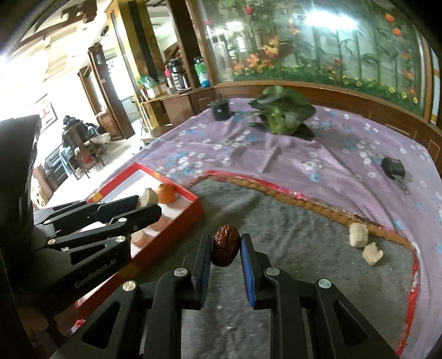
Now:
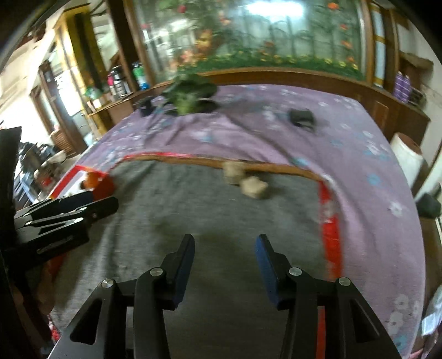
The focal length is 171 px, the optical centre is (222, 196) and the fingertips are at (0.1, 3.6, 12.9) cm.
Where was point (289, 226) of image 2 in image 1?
[390, 294]
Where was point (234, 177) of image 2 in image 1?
[361, 242]
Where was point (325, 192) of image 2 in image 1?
[416, 263]
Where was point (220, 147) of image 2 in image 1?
[332, 193]
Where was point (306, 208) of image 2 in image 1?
[402, 277]
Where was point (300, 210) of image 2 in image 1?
[398, 280]
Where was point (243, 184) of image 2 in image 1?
[366, 249]
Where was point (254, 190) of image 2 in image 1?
[374, 259]
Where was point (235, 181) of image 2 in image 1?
[360, 245]
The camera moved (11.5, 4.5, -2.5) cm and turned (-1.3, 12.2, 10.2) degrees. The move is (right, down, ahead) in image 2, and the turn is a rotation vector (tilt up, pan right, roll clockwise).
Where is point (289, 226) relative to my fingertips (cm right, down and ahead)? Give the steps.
Same point in image 1: (390, 294)
Lens distortion: too large to triangulate
Depth ≈ 16.0 cm
Right of the camera ≈ 6.7 cm
Down from the camera ≈ 2.9 cm
Offset = (right, down, depth) - fingertips = (6.7, 2.9, 16.0) - (0.1, 3.6, 12.9) = (6.6, -0.7, 3.1) cm
Would the fingertips close on that exact spot? no
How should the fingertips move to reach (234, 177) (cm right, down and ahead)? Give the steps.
Same point in image 1: (361, 242)
Lens distortion: too large to triangulate
Depth ≈ 19.7 cm
Right of the camera = (x - centre x) * depth / focal length = (234 - 222) * 19.7 / 171 = 1.4 cm
Down from the camera = (y - centre y) * depth / focal length = (177 - 196) * 19.7 / 171 = -2.2 cm
Offset = (right, down, depth) - fingertips = (1.4, -2.2, 19.7) - (0.1, 3.6, 12.9) = (1.3, -5.8, 6.8) cm
Would the fingertips close on that exact spot? no
